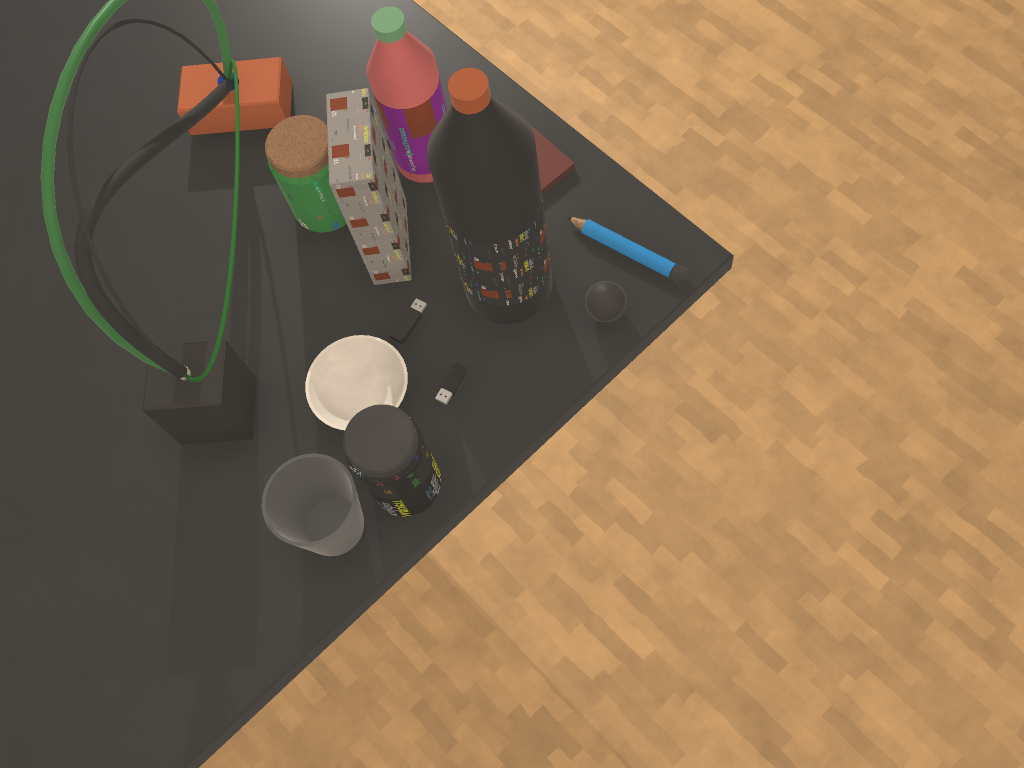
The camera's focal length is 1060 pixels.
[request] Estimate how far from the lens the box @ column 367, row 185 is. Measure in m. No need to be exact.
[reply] 0.92 m
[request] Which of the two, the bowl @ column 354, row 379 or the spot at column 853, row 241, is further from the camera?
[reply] The spot at column 853, row 241
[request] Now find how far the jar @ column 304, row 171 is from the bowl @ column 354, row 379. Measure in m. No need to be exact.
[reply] 0.20 m
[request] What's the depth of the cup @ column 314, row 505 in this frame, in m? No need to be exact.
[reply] 0.99 m
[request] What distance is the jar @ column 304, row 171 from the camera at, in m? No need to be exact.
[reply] 1.01 m
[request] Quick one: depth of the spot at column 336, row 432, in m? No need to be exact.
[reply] 1.02 m
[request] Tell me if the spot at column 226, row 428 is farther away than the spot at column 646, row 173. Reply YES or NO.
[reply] NO
